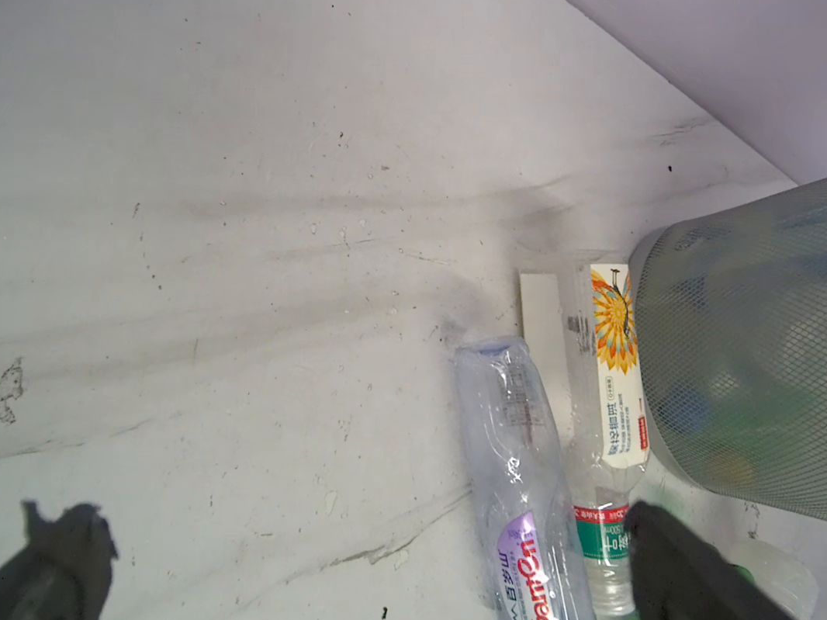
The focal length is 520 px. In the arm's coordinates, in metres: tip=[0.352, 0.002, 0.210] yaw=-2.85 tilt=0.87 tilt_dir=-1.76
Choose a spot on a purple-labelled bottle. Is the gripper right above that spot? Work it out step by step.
Purple-labelled bottle: at (523, 503)
Spot straight below the gripper: (189, 448)
Gap right in the picture ≈ 0.171 m
Gap up in the picture ≈ -0.032 m
Picture right, in the arm's axes = (cos(yaw), sin(yaw)) = (cos(-2.85), sin(-2.85)) = (-0.958, -0.287)
Picture up, in the arm's axes = (-sin(yaw), cos(yaw)) = (0.287, -0.958)
Move = gap right · picture right + gap up · picture up = 0.171 · (-0.958, -0.287) + (-0.032) · (0.287, -0.958) = (-0.173, -0.018) m
Target = tip + move = (0.352, 0.002) + (-0.173, -0.018) = (0.179, -0.016) m
Distance to move = √((-0.173)² + (-0.018)²) = 0.174 m
Lined up (within 0.02 m)? 0.174 ≥ 0.02, so no
